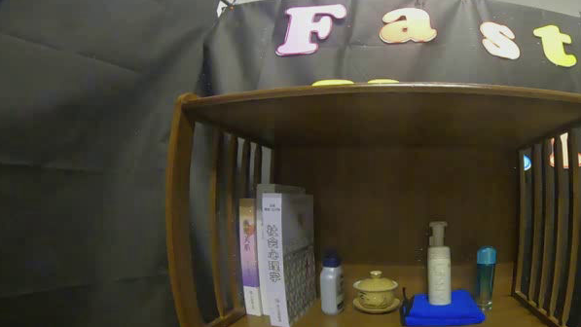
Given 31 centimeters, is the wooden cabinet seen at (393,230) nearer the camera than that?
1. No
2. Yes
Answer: 1.
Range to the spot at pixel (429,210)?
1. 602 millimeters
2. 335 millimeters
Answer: 1.
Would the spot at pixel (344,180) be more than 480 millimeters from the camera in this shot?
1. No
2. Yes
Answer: 2.
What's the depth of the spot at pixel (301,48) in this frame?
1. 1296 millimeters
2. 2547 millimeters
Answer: 1.
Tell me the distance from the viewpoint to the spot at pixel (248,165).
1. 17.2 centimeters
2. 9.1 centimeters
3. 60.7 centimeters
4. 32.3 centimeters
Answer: 3.
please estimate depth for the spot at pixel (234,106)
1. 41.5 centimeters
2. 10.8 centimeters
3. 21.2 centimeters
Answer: 1.
